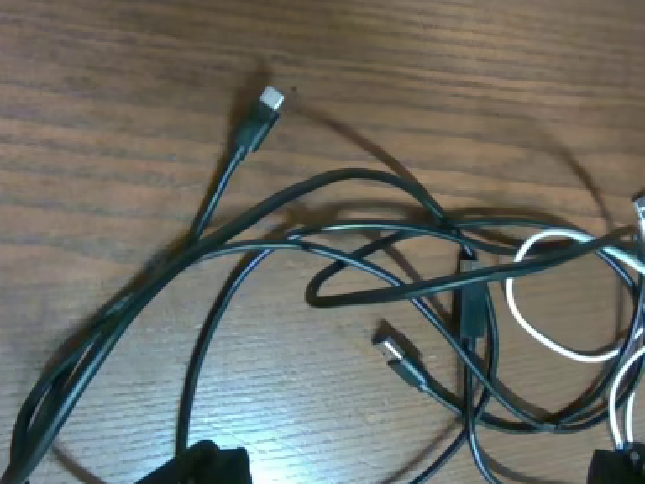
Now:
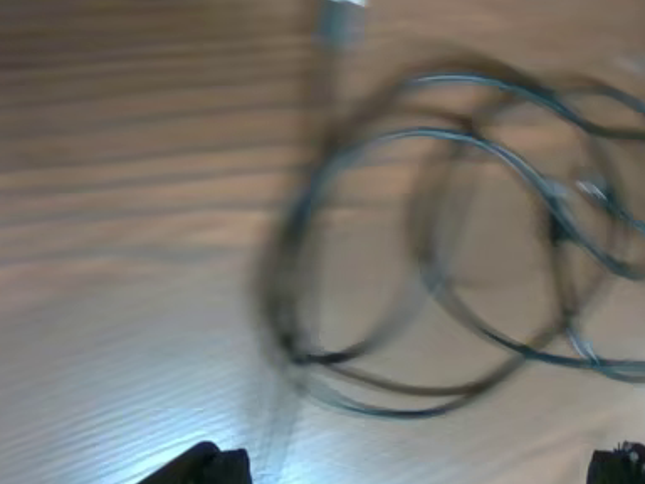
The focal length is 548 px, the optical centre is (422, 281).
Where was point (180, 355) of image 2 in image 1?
[347, 340]
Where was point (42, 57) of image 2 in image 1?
[309, 58]
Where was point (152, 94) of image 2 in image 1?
[383, 107]
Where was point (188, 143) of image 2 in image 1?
[401, 156]
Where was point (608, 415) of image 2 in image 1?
out of view
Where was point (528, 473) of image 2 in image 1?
out of view
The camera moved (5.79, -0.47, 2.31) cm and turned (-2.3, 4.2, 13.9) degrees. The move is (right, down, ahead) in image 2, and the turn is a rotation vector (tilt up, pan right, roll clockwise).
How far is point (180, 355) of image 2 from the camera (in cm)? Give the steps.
Match in image 1: (347, 340)
Lens distortion: small
With the camera's turn undone = (347, 340) rotated by (2.3, -4.2, -13.9) degrees = (320, 340)
Parallax in x = 320 - 180 = 140 px
Pixels from centre = 320 - 422 = -102 px
Depth = (focal length * move right - pixels from centre * move ahead) / parallax = (548 * 5.79 - (-102) * 2.31) / 140 = (3172.92 - (-235.62)) / 140 = 3408.54 / 140 = 24.3 cm
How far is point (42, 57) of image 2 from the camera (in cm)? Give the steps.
Match in image 1: (309, 58)
Lens distortion: small
With the camera's turn undone = (309, 58) rotated by (2.3, -4.2, -13.9) degrees = (209, 67)
Parallax in x = 209 - 42 = 167 px
Pixels from centre = 209 - 422 = -213 px
Depth = (focal length * move right - pixels from centre * move ahead) / parallax = (548 * 5.79 - (-213) * 2.31) / 167 = (3172.92 - (-492.03)) / 167 = 3664.95 / 167 = 21.9 cm
